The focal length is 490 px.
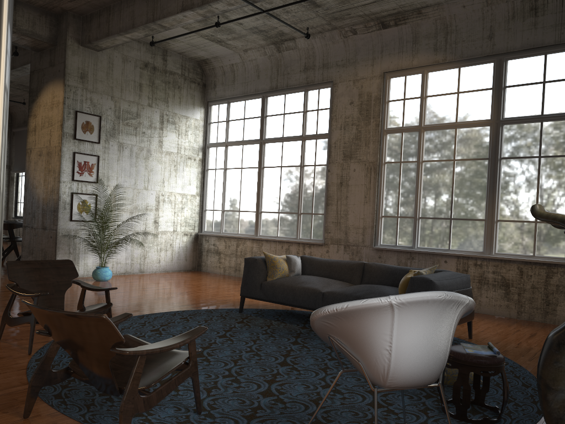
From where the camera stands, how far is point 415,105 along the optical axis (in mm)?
9094

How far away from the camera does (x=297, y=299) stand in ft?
21.0

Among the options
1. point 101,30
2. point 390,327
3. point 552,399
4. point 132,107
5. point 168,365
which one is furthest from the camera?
point 132,107

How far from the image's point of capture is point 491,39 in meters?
8.21

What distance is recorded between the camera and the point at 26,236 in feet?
34.3

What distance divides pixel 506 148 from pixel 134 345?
690cm

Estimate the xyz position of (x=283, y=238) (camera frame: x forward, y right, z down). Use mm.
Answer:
(10911, 31, 233)

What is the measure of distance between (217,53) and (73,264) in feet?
24.8

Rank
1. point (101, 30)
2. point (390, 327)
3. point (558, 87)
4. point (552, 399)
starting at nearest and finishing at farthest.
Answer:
point (552, 399)
point (390, 327)
point (558, 87)
point (101, 30)

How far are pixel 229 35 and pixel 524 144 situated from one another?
6.26 meters

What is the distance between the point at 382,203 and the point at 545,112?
312 centimetres

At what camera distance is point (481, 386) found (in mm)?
4287

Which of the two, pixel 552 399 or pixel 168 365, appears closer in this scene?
pixel 552 399

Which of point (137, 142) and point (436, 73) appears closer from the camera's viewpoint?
point (436, 73)

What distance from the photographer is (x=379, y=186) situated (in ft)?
31.1

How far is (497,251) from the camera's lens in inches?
321

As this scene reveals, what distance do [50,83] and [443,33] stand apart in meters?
7.72

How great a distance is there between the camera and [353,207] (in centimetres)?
978

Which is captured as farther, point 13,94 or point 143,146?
point 13,94

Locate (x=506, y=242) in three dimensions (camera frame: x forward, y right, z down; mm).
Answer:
(8057, 3695, 235)

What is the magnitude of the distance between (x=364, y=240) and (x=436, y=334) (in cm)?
707

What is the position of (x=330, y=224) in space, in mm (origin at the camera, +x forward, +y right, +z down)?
(10099, 997, -69)

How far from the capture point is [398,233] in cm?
925
